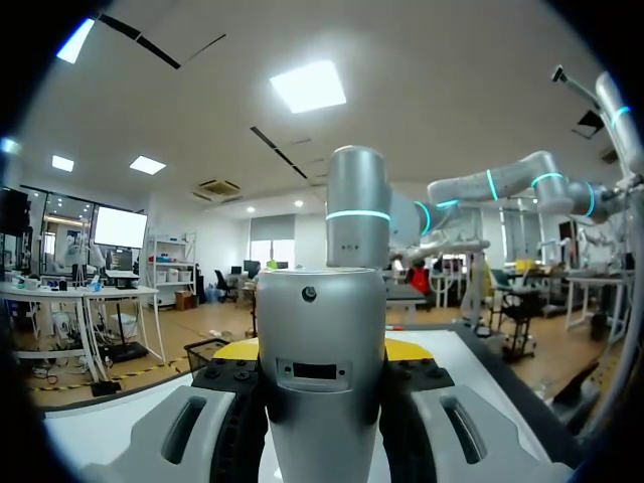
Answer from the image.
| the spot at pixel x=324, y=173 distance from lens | 3.68 metres. |
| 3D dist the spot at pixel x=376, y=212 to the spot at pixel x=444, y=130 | 2.73 metres. |
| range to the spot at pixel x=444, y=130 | 2.11 metres. |
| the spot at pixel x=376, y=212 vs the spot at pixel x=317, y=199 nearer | The spot at pixel x=376, y=212. |
